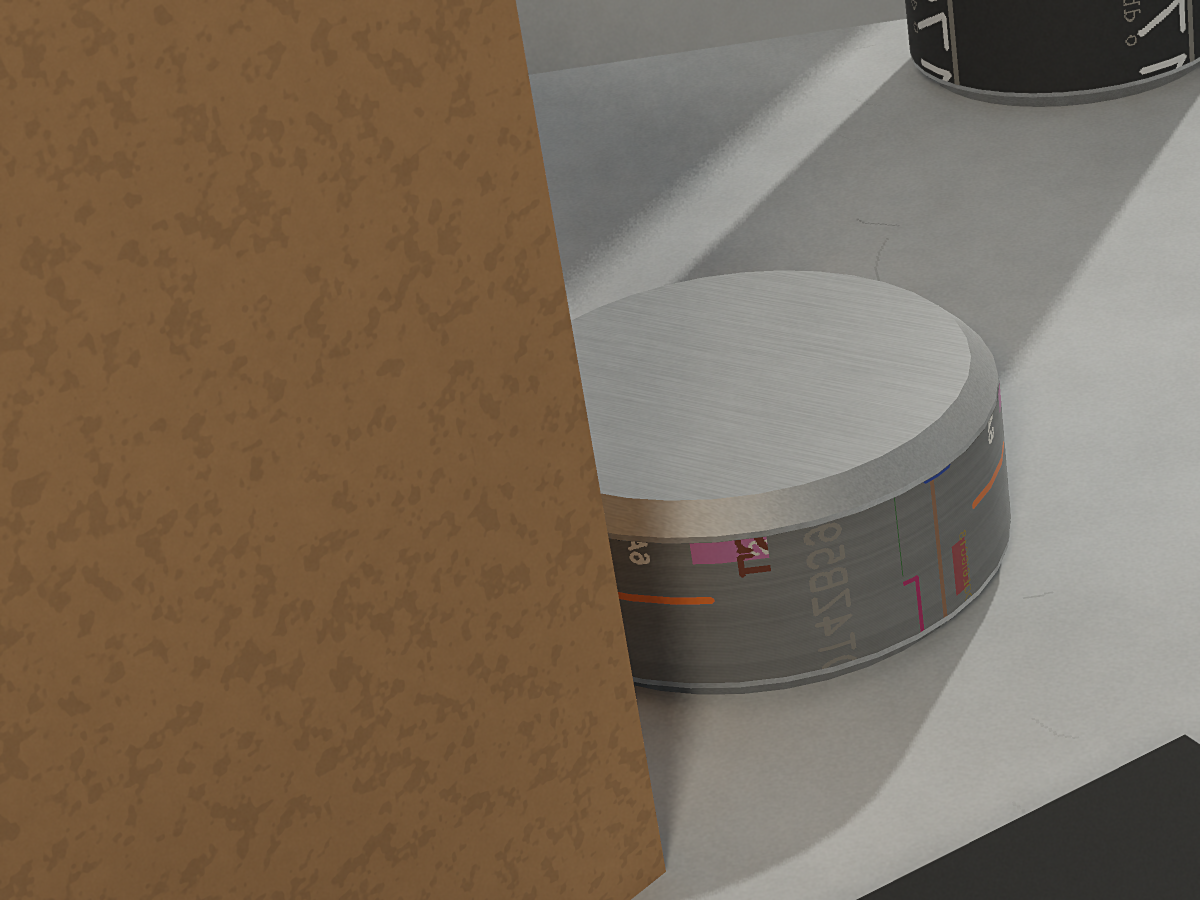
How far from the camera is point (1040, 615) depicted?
0.404 metres

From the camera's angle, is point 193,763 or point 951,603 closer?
point 193,763

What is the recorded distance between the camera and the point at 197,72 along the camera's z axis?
0.270m

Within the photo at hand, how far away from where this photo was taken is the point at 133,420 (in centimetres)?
27.5

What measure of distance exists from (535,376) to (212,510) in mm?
50

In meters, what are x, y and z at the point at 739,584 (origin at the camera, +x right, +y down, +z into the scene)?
(0.021, 0.020, 0.383)

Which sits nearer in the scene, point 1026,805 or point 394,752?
point 394,752

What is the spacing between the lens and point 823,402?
0.401m

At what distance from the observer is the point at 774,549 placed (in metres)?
0.380

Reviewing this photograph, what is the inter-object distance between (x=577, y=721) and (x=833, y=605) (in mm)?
61

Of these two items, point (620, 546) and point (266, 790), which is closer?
point (266, 790)

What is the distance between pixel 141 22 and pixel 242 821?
0.095m

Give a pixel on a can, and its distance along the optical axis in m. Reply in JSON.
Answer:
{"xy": [790, 474], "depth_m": 0.383}

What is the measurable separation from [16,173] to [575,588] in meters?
0.104

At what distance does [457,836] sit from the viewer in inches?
12.94

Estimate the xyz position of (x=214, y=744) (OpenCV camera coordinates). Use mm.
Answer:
(-44, 34, 295)

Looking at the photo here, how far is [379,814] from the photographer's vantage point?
0.317 m

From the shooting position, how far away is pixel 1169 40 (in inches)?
22.52
